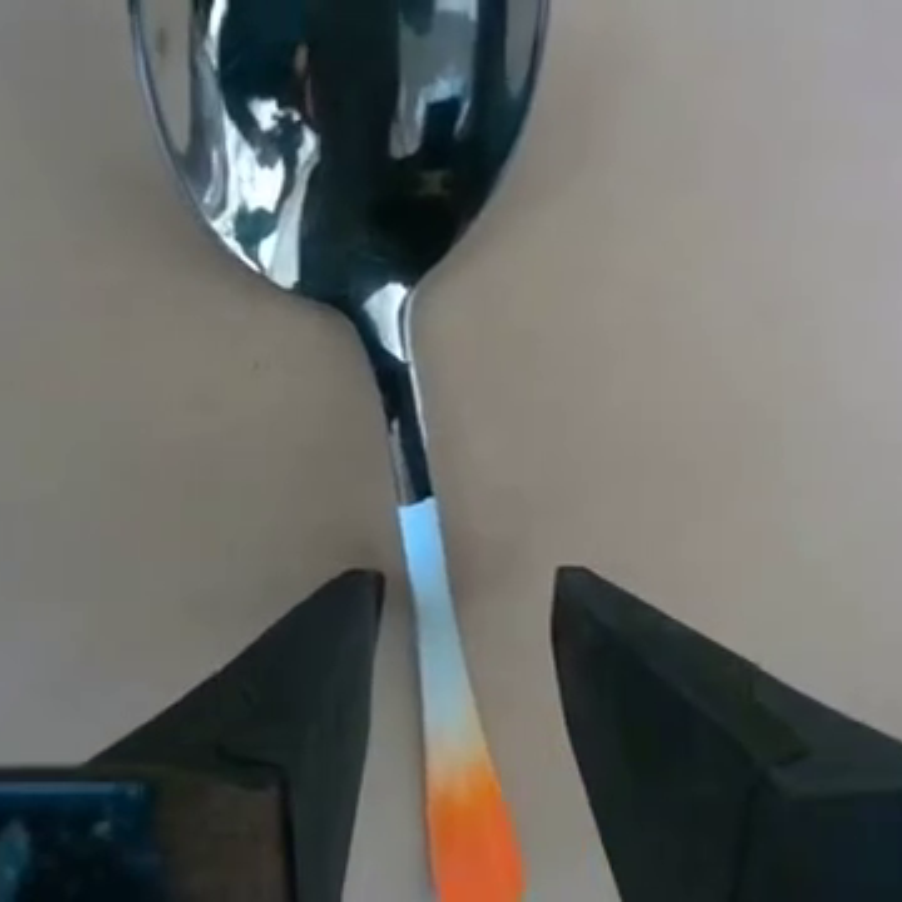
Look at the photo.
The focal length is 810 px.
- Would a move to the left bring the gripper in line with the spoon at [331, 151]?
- Yes
